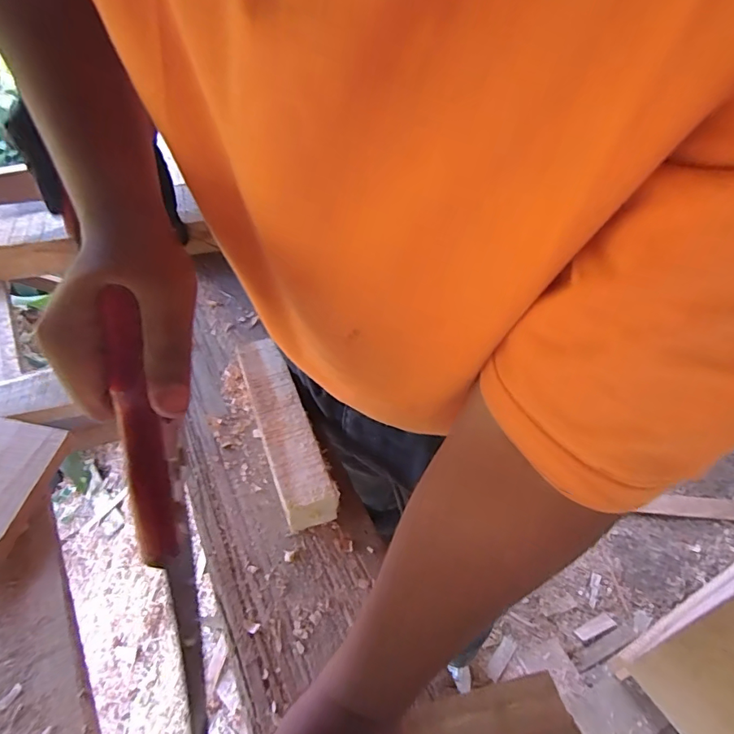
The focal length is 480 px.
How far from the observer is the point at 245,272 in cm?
31.2

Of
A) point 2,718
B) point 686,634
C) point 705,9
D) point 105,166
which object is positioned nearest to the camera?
point 705,9

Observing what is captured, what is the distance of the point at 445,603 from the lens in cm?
24.7

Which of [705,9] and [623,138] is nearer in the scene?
[705,9]

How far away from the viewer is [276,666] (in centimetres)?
36.3

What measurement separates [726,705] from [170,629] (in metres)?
1.073

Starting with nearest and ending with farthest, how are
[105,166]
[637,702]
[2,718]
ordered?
[105,166]
[2,718]
[637,702]

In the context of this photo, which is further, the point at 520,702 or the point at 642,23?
the point at 520,702

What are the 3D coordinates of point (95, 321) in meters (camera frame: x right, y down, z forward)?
(-0.133, -0.021, 0.233)

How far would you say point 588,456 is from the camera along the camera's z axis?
0.616 feet

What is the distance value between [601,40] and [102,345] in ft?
0.749

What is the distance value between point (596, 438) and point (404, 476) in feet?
0.983

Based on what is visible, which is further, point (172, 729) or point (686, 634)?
point (172, 729)

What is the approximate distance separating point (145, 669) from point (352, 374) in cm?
116.7

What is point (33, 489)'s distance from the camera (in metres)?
0.425

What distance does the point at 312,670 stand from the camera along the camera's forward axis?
36.3 cm

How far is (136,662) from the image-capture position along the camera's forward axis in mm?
1088

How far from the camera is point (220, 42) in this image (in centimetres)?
18.1

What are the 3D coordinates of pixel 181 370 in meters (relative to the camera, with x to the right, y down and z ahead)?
(-0.092, 0.002, 0.234)

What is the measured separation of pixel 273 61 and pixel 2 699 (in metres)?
0.458

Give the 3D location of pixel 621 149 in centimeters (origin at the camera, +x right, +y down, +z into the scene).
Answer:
(6.6, -5.6, 13.0)

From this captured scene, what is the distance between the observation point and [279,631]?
381mm

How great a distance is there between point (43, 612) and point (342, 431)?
0.302 meters
